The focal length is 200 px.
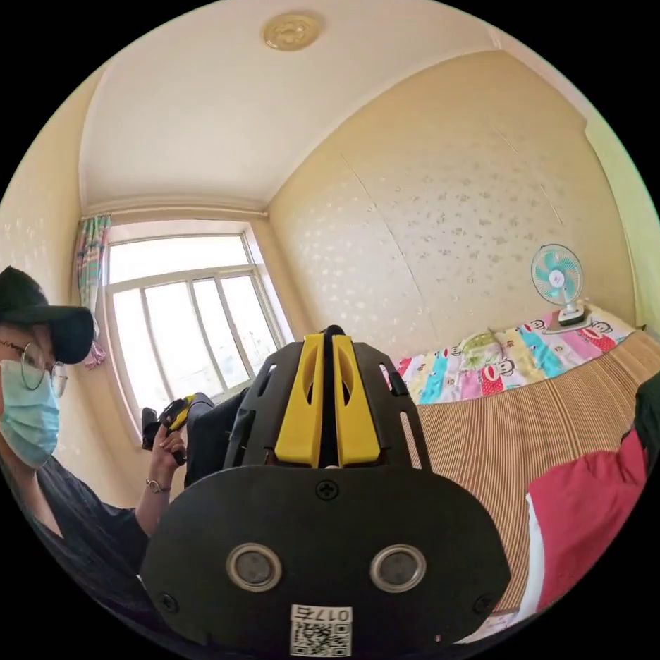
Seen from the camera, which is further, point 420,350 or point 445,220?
point 420,350

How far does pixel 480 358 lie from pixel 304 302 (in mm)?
1968

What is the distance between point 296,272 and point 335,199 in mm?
993

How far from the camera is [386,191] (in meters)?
1.405

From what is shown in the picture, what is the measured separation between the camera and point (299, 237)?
217.0 cm

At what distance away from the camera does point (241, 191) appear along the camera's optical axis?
1.916m

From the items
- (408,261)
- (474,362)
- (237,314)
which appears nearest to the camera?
(474,362)

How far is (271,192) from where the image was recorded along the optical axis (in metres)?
2.155

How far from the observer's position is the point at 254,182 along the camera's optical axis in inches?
73.07

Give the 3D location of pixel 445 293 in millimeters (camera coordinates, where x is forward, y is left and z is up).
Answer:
(1404, -918, 295)

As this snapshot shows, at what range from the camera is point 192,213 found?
5.431 ft

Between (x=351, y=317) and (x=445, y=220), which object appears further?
(x=351, y=317)

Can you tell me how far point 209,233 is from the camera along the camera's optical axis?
6.857ft

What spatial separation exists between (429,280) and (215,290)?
87.27 inches

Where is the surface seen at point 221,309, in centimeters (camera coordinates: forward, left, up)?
(203.3, 124.0, 24.7)

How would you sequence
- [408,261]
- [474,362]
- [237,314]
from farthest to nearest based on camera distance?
[237,314] > [408,261] > [474,362]

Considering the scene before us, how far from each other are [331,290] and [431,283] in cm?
104.7

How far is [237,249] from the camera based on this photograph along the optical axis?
7.800ft

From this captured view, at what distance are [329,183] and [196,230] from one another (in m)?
1.653

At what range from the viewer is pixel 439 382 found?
1.075 meters

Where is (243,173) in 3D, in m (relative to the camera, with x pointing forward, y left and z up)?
(1.649, 0.934, 1.733)

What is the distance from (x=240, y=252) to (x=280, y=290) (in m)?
0.818

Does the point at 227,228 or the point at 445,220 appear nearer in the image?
the point at 445,220
